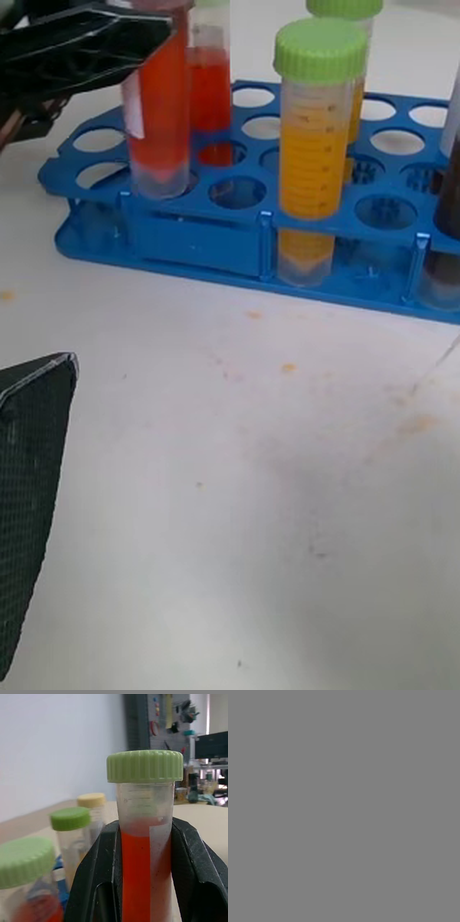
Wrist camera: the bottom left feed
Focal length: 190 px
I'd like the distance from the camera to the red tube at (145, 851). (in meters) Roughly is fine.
0.08

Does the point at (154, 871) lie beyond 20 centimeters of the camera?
No

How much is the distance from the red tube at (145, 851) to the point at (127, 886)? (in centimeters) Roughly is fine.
2

